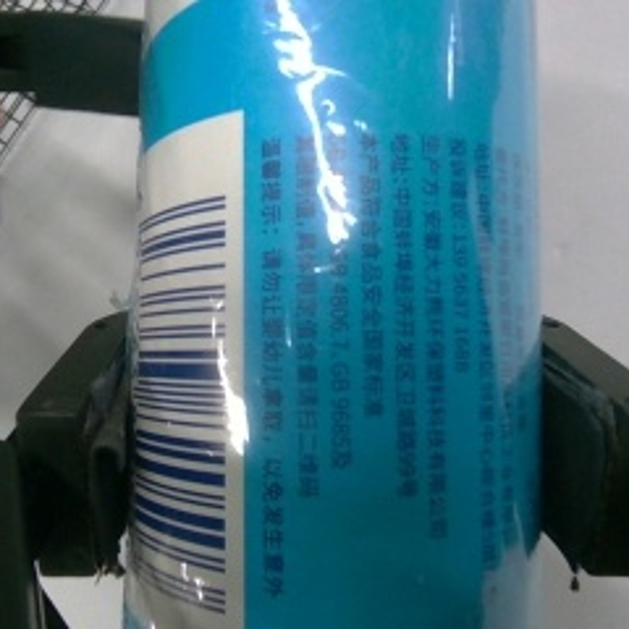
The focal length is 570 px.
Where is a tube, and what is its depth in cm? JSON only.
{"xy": [334, 326], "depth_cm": 6.2}
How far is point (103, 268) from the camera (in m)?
0.237
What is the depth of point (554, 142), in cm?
17.5
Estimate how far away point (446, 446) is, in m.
0.063
